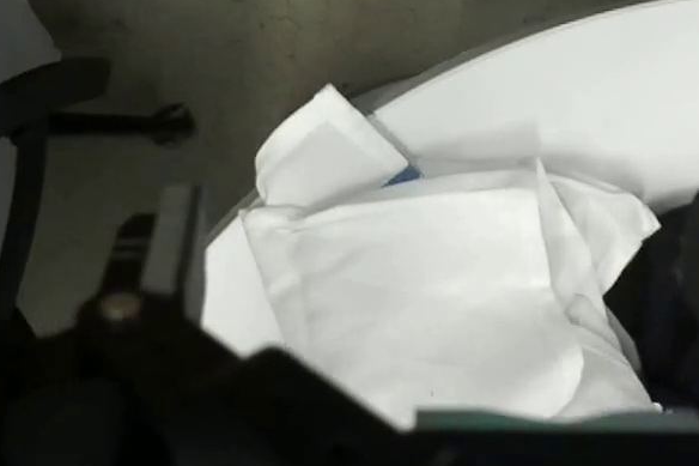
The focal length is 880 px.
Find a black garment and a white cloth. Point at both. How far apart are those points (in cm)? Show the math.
Black garment: at (692, 377), depth ≈ 48.9 cm
White cloth: at (437, 276), depth ≈ 47.7 cm
Offset across the image ≈ 15.5 cm
Depth offset = 48.9 - 47.7 = 1.2 cm
Straight-line distance = sqrt(offset across the image^2 + depth offset^2) = sqrt(15.5^2 + 1.2^2) = 15.5 cm
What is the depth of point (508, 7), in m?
1.352
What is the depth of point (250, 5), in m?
1.345
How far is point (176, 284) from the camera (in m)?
0.123
